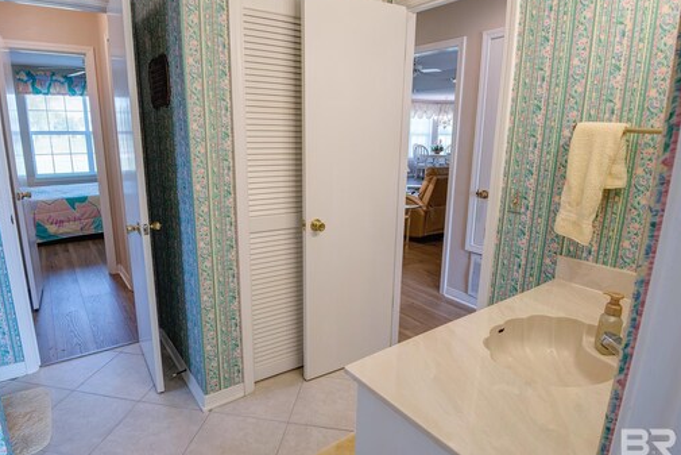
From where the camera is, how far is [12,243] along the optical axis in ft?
7.46

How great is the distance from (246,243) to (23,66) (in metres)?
6.06

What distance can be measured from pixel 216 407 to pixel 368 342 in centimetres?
96

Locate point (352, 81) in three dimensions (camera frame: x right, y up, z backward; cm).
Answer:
(6, 74, -211)

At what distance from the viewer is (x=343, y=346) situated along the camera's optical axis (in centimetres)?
247

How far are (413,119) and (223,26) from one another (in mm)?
10392

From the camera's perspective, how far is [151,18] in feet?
6.91

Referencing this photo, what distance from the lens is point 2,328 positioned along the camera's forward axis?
232cm

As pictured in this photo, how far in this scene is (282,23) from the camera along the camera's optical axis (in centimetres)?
202

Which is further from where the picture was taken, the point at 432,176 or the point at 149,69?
the point at 432,176

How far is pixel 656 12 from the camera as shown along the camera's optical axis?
143cm

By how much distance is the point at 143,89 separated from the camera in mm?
2488

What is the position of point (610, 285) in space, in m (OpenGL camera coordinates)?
(1.00, -0.22, -1.62)

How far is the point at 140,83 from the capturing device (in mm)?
2504

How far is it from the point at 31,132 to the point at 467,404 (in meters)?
7.21

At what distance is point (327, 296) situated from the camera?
90.7 inches

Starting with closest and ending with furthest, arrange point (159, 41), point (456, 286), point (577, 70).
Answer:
point (577, 70) < point (159, 41) < point (456, 286)

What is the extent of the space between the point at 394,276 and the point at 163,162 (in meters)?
1.52

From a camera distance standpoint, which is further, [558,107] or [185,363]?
[185,363]

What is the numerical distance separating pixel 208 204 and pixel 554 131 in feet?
4.96

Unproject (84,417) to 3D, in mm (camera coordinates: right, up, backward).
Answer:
(-1305, -967, -2049)

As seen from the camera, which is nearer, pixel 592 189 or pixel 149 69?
pixel 592 189

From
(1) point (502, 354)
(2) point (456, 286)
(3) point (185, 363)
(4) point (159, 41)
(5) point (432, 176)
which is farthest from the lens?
(5) point (432, 176)
